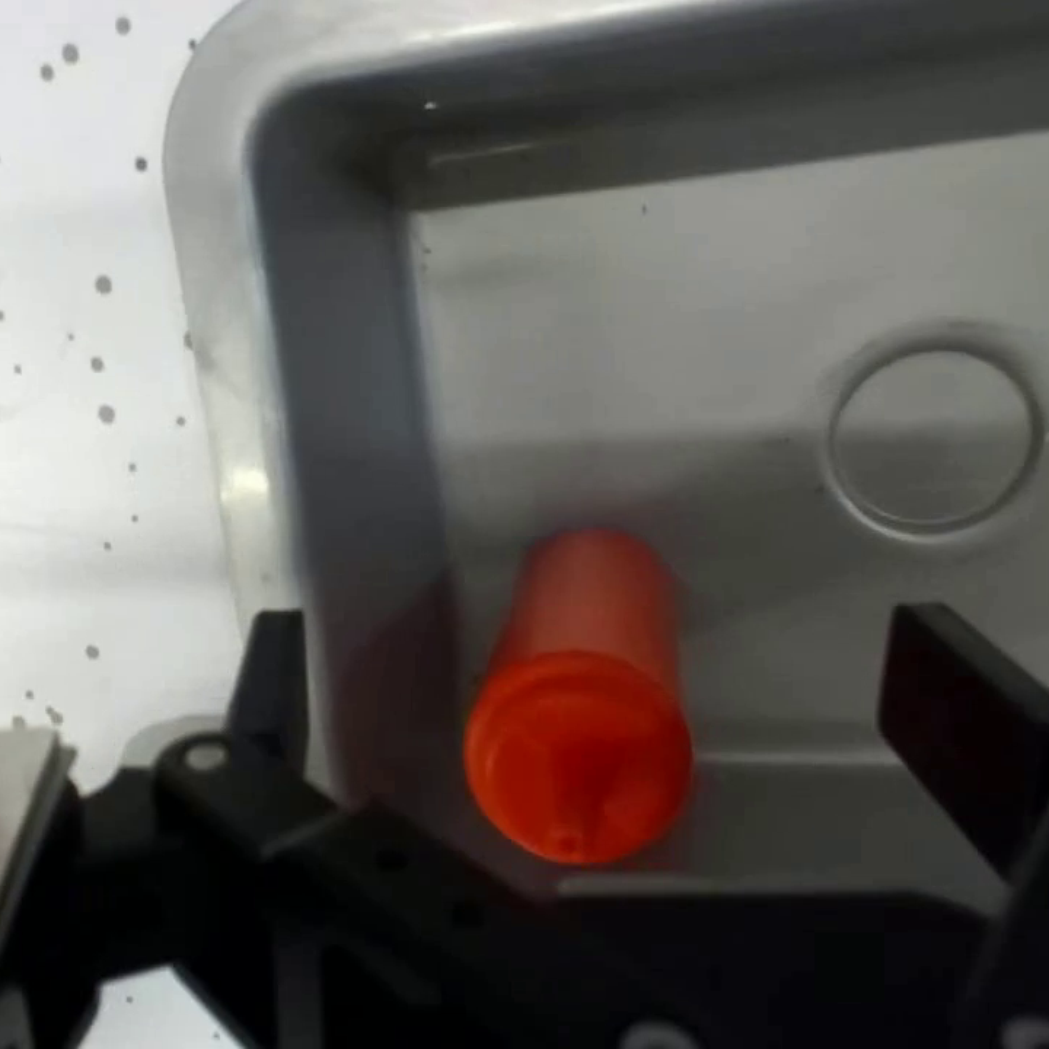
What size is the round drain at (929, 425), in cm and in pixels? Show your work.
True size ≈ 3.9 cm
Endpoints: (902, 343), (964, 528)
Size in pixels = √((964 - 902)² + (528 - 343)²) = 195 px
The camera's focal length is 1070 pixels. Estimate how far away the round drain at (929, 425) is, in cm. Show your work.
Depth = focal length × true size / size in pixels = 1070 × 3.9 / 195 = 21.4 cm
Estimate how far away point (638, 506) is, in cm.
22.7
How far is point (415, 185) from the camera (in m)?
0.22
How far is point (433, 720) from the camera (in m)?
0.23
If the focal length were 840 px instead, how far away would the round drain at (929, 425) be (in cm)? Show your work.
Depth = focal length × true size / size in pixels = 840 × 3.9 / 195 = 16.8 cm
